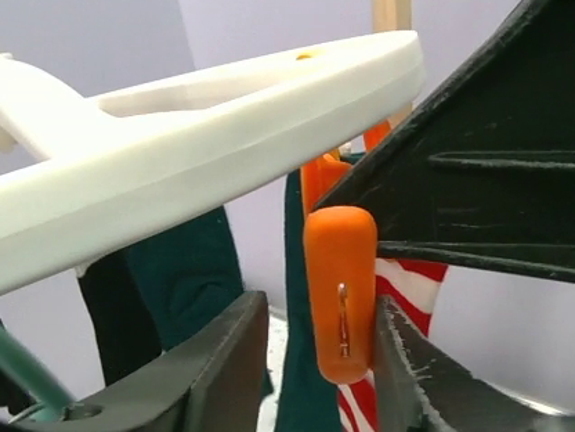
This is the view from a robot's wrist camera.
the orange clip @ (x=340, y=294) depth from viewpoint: 5.0 inches
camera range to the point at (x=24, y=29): 23.8 inches
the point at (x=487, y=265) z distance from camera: 4.7 inches
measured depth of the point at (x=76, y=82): 26.0 inches
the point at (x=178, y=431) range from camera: 2.9 inches
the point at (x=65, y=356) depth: 27.9 inches
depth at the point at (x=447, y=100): 4.6 inches
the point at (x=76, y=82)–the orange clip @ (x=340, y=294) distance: 24.3 inches
